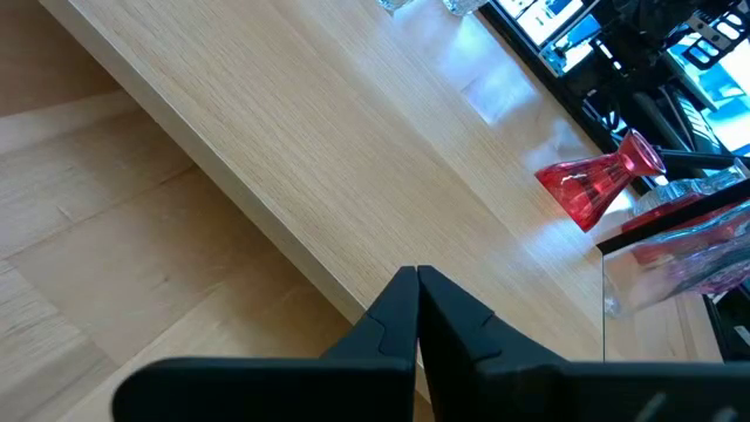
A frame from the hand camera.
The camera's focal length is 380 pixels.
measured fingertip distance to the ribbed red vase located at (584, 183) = 26.5 cm.
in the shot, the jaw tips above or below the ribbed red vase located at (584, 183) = Below.
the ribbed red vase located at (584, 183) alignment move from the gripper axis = Right by 16.1 cm / down by 2.7 cm.
